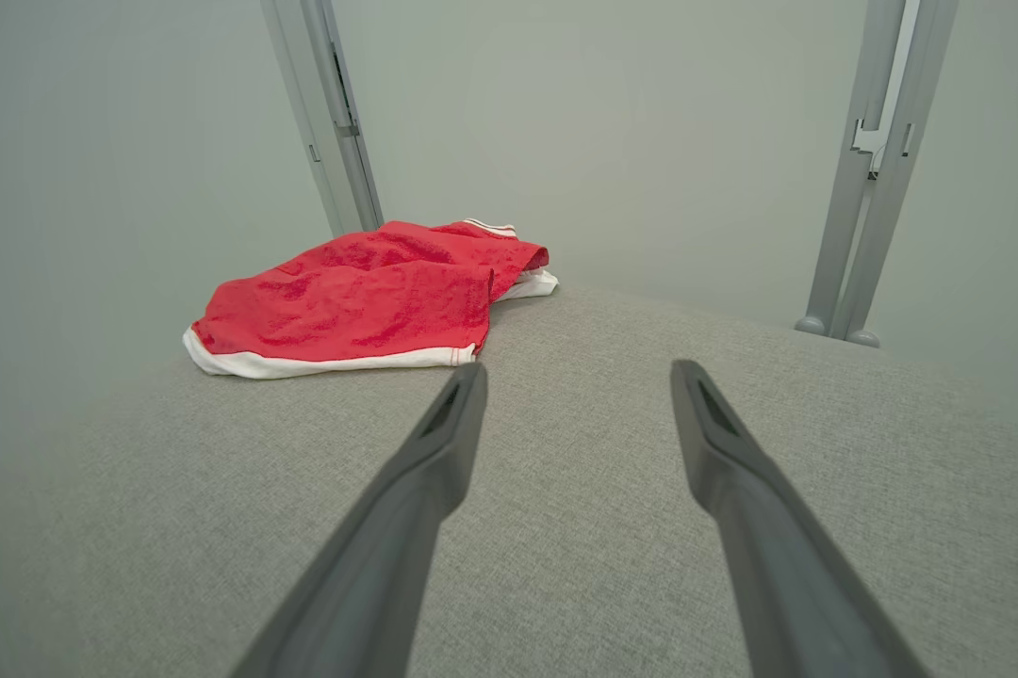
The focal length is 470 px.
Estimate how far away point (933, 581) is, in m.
0.192
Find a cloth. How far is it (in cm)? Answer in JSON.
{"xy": [375, 302], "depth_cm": 41.1}
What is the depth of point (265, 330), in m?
0.405
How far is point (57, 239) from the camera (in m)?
0.708
